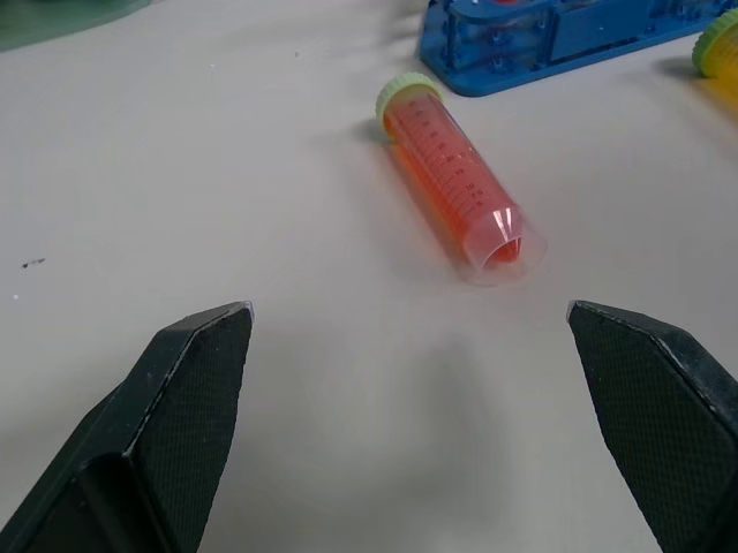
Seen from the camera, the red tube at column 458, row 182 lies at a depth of 18.4 centimetres.
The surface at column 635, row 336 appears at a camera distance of 7.7 centimetres.
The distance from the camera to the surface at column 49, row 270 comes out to 20.0 centimetres.
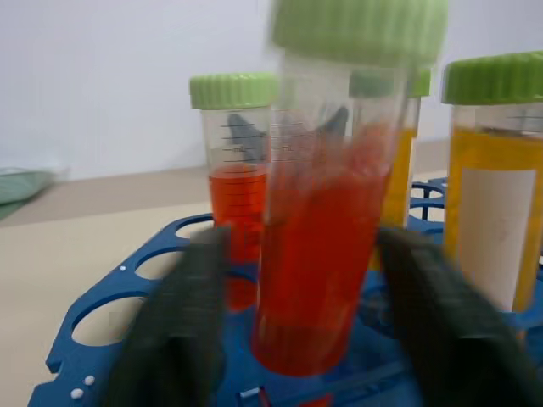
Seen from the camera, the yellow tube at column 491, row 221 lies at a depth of 10.2 centimetres.
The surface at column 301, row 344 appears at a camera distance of 9.5 centimetres.
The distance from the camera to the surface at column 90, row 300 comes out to 12.4 centimetres.
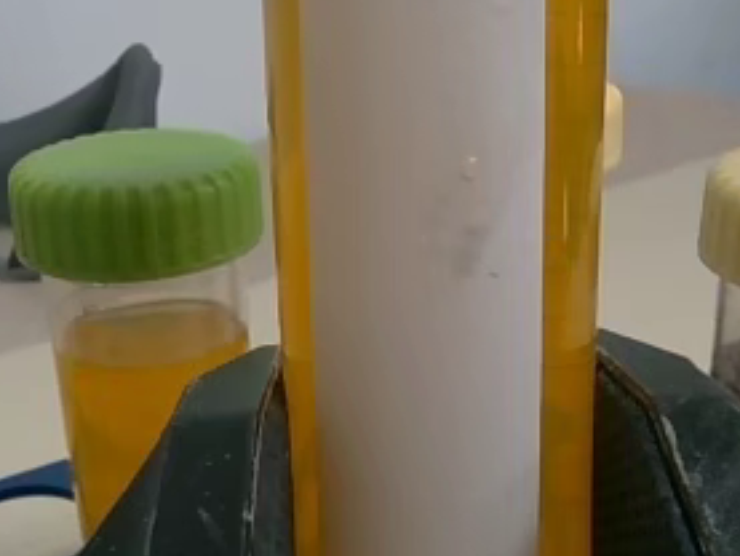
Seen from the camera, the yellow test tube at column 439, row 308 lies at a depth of 7.5 centimetres.
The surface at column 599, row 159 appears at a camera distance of 8.2 centimetres.
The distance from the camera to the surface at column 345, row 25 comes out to 7.4 centimetres.
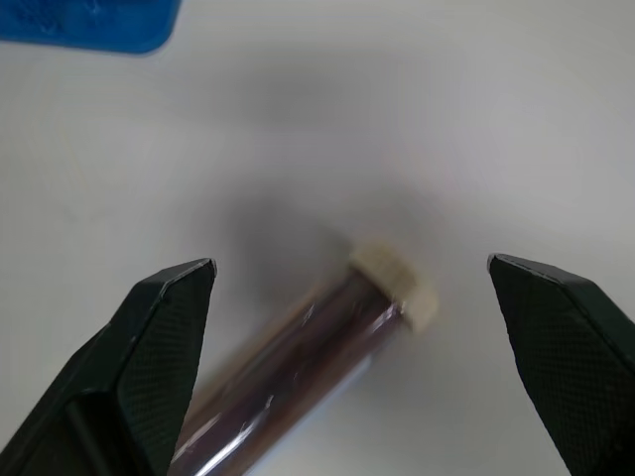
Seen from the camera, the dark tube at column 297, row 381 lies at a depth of 12.2 centimetres.
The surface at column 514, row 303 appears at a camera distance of 8.8 centimetres.
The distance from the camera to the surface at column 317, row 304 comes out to 12.9 centimetres.
